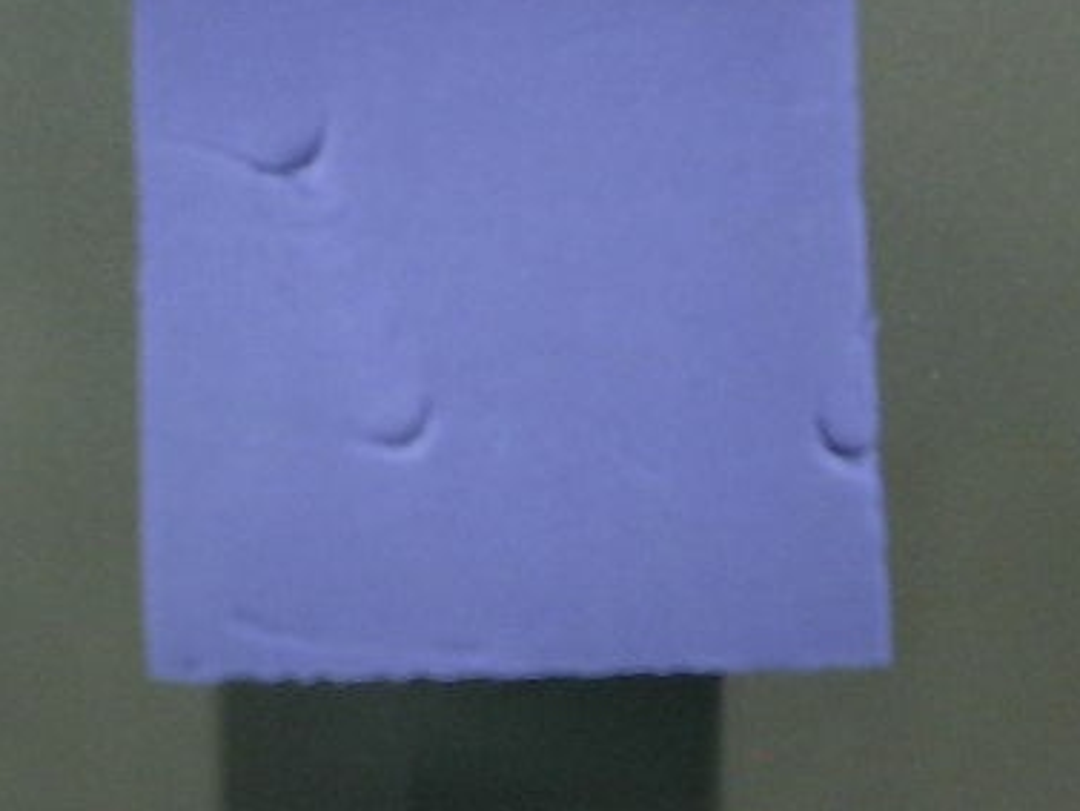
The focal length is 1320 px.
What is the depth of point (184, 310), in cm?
11.0
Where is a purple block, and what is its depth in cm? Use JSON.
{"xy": [511, 391], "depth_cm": 10.9}
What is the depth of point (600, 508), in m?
0.108
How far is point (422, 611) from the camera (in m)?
0.108
